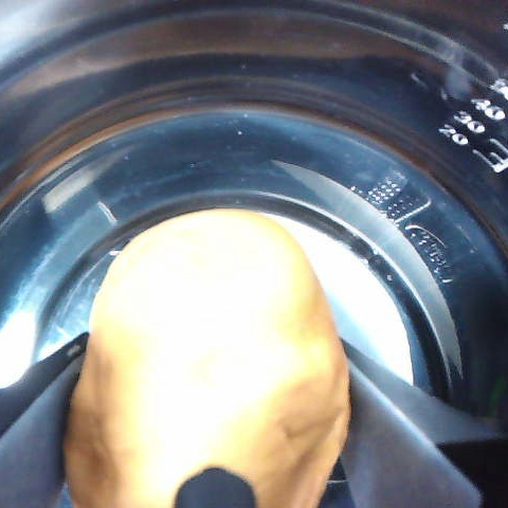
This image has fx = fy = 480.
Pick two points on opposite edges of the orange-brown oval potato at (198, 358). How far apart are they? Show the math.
Real size: about 5.3 cm
Edge pixels: (86, 358), (344, 358)
Size in the image = 344 - 86 = 258 px
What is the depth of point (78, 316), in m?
0.17
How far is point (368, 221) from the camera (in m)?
0.17
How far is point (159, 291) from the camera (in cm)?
8.9
